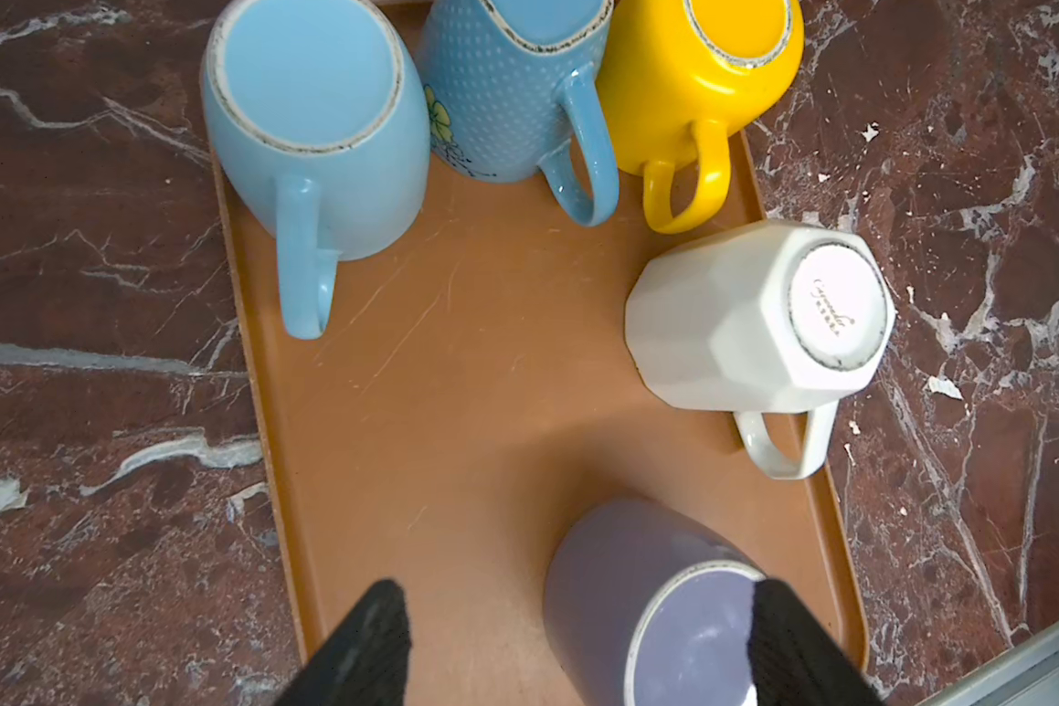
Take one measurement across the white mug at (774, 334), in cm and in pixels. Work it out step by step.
Physical span ≈ 11.1 cm
Edge pixels: (649, 263), (866, 386)
Span in pixels = √((866 − 649)² + (386 − 263)²) = 249 px
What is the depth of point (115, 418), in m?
0.255
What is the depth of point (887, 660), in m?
0.347
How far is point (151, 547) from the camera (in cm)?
25.3
